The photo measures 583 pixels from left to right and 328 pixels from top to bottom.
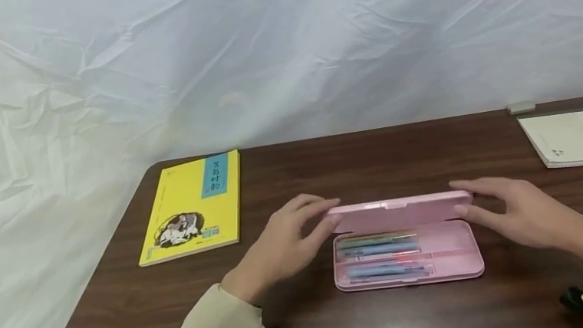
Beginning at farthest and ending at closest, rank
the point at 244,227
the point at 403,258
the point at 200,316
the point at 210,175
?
the point at 210,175 > the point at 244,227 > the point at 403,258 > the point at 200,316

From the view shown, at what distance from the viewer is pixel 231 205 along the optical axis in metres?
0.661

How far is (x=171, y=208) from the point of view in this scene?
2.296 feet

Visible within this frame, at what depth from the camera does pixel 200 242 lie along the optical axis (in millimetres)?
620

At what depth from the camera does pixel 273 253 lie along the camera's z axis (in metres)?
0.419

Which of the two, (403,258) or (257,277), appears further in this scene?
(403,258)

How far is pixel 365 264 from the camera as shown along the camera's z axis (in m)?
0.500

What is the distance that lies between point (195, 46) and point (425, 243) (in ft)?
1.568

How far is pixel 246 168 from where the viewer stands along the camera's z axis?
2.449 feet

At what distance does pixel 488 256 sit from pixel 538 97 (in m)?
0.377

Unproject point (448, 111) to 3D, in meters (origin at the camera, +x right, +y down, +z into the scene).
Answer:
(0.305, -0.114, 0.651)

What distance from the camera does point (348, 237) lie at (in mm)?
531

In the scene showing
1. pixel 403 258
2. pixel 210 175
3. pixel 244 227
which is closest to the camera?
pixel 403 258

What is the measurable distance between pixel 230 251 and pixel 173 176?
0.246 meters

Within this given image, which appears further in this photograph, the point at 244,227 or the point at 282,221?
the point at 244,227

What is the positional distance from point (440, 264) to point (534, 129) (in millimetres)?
337

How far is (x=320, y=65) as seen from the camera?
58.9 cm

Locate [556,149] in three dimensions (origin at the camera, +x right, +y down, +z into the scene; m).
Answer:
(0.438, -0.025, 0.533)

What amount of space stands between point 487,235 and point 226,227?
412 mm

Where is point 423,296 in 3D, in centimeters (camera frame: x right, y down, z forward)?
(17.1, 19.1, 45.2)

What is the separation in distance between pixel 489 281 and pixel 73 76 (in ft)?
2.309

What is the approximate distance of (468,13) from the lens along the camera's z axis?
0.489 m

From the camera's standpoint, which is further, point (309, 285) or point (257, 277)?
point (309, 285)
